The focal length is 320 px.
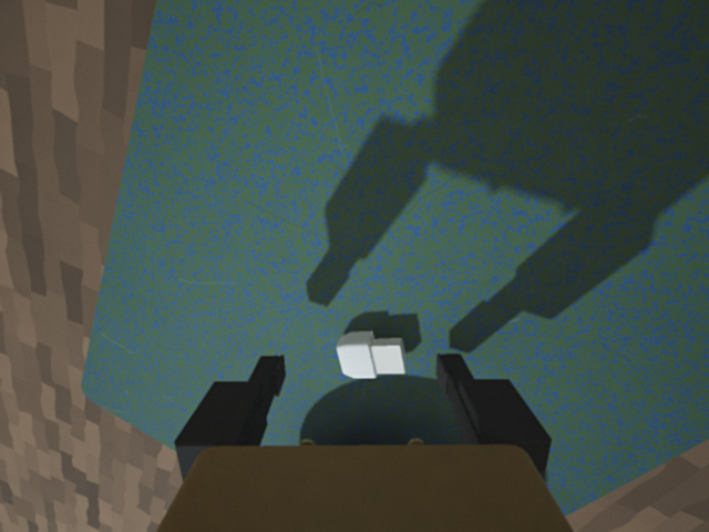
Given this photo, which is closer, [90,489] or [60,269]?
[60,269]

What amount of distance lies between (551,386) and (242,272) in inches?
7.02

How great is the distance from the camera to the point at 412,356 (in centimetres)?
18.2

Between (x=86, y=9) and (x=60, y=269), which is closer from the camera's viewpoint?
(x=86, y=9)

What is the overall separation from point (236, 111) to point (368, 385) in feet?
0.538

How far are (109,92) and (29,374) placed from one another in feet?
0.859

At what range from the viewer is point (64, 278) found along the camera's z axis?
22.2cm

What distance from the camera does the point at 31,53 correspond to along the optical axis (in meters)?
0.164

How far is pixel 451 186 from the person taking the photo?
0.469ft

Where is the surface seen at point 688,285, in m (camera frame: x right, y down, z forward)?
(0.142, 0.008, 0.138)

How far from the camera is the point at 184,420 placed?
9.85 inches

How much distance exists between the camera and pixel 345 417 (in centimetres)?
21.2

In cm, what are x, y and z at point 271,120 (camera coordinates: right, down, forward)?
(-3.8, -6.7, 14.9)

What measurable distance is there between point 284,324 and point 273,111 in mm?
114

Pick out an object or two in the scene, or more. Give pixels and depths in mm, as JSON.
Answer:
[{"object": "plug", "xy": [370, 355], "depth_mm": 172}]

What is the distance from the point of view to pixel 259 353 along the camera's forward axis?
0.676ft

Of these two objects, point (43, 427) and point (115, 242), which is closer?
point (115, 242)

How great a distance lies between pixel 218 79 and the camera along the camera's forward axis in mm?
147
